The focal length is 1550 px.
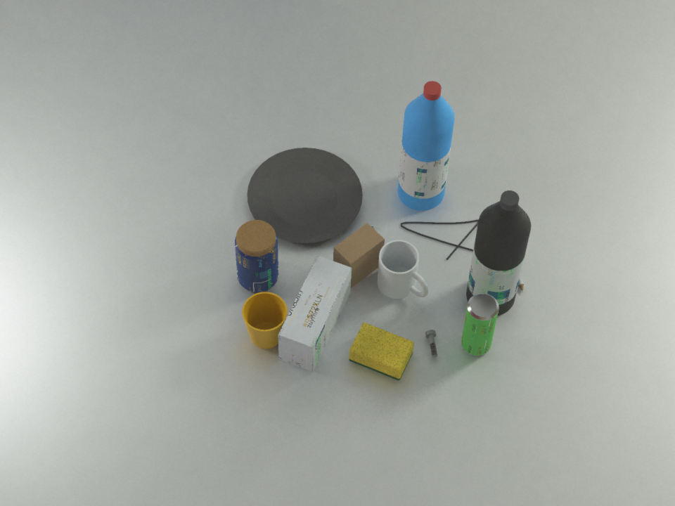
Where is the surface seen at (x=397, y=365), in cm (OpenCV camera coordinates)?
(10.3, 19.3, 266.2)

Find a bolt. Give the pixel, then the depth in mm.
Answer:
[431,338], 2719 mm

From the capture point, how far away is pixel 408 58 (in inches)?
120.83

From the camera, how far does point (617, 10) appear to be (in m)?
3.145

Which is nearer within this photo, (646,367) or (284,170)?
(646,367)

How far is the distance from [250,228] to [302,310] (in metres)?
0.171

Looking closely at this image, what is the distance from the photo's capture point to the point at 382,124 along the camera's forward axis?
9.783ft

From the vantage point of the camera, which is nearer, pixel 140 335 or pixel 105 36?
pixel 140 335

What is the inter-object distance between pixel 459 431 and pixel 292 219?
0.514 meters

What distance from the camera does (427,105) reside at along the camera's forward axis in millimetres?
2654

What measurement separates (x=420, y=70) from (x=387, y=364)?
679mm

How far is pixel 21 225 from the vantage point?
9.335ft

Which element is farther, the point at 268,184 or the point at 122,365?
the point at 268,184

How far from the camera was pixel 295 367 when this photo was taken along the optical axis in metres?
2.700

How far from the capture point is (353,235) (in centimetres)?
274.4

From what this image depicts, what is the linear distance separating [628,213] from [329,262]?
58.7 centimetres

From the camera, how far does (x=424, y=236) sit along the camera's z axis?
284.6 cm

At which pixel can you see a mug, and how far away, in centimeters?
[399,270], 280.3 centimeters

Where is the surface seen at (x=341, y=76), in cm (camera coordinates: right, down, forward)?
(0.8, -34.5, 304.2)
